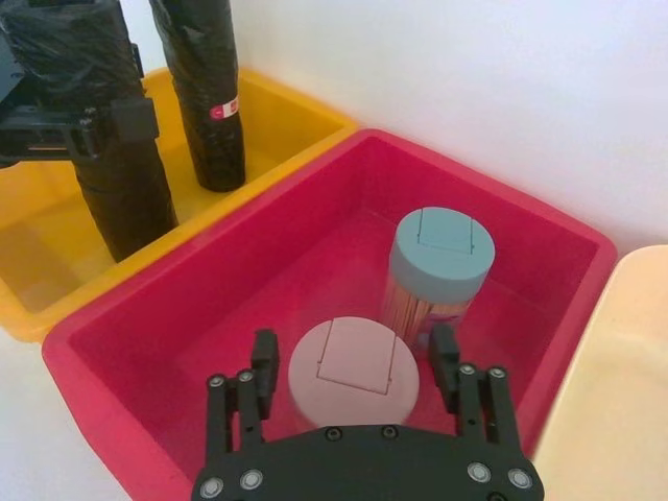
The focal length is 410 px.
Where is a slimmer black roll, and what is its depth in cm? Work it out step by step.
Pixel: (210, 94)
Edges: (178, 98), (237, 84)
Size in pixels = √((237 - 178)² + (98 - 84)²) = 61 px
Physical size ≈ 4.2 cm
Depth = focal length · physical size / size in pixels = 410 · 4.2 / 61 = 28.2 cm
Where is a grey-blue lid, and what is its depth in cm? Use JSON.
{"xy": [444, 256], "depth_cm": 19.3}
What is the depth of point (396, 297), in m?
0.21
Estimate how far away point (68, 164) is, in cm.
30.8
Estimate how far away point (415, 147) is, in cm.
28.4
